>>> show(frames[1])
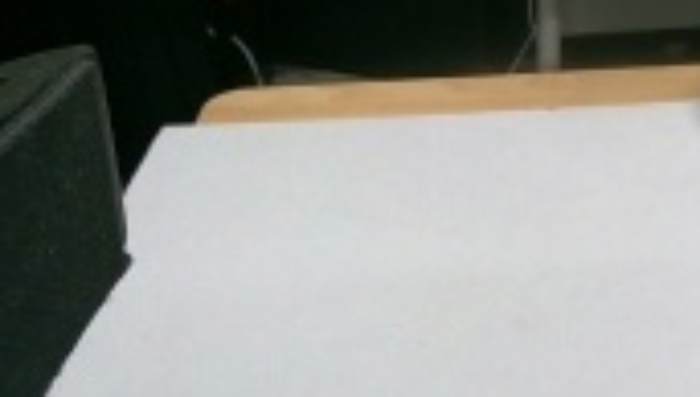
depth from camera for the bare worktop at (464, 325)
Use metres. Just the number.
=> 0.313
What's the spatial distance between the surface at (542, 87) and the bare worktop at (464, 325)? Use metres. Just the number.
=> 0.236
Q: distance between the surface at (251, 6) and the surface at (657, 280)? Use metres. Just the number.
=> 1.943
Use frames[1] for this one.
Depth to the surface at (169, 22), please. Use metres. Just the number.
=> 1.541
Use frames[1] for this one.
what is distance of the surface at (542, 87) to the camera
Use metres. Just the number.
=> 0.510
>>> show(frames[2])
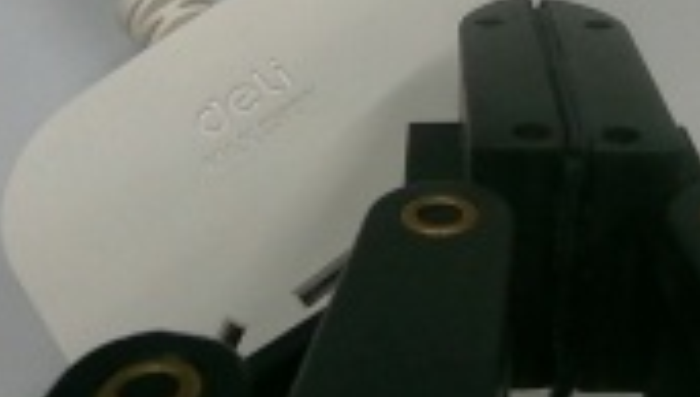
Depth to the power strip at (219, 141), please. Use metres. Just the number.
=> 0.116
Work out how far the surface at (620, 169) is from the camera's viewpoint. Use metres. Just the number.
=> 0.081
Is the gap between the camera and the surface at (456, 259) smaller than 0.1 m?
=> yes
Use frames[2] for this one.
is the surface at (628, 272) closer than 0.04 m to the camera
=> no
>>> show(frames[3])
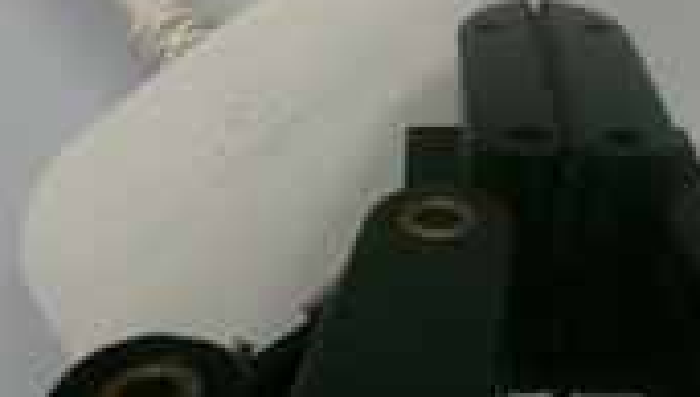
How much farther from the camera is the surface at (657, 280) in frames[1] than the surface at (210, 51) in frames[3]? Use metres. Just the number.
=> 0.196
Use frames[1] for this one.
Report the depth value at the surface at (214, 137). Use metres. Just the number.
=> 0.475
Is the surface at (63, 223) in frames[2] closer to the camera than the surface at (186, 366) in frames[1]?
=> yes
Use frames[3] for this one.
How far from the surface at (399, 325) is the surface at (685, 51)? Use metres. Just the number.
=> 0.102
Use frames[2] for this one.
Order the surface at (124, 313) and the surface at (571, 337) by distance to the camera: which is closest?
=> surface at (571, 337)
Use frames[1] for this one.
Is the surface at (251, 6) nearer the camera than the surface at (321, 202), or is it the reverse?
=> surface at (321, 202)
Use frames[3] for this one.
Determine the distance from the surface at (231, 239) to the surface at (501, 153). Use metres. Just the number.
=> 0.045
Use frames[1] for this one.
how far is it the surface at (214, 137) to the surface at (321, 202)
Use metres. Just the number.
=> 0.099
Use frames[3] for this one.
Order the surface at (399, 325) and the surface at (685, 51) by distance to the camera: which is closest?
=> surface at (399, 325)
